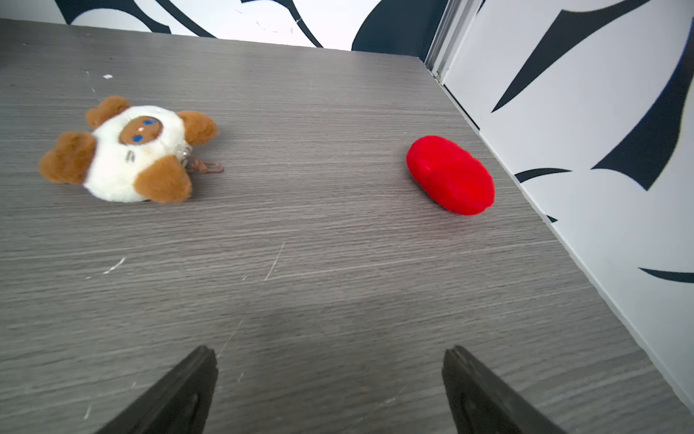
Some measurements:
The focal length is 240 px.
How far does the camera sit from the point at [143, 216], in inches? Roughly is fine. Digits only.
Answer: 7
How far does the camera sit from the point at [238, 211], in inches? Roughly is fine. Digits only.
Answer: 7
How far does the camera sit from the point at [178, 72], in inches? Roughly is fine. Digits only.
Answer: 11
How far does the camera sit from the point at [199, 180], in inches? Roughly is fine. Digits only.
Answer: 8
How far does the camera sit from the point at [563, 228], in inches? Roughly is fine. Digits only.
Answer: 11
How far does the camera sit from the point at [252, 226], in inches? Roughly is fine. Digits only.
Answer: 7
